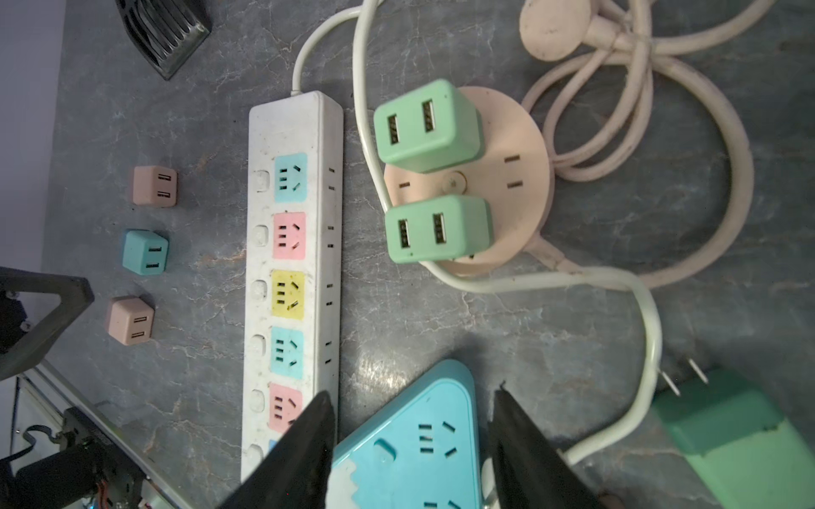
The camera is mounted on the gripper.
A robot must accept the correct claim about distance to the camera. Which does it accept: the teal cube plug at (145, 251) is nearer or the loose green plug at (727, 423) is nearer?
the loose green plug is nearer
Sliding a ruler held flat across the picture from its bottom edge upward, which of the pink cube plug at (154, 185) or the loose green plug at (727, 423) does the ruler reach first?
the loose green plug
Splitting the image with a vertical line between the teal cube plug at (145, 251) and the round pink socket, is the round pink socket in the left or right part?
right
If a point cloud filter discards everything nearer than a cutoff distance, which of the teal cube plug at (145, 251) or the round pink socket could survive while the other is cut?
the teal cube plug
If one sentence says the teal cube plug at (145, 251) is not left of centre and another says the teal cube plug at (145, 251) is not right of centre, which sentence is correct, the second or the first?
the second
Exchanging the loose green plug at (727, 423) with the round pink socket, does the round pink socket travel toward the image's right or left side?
right
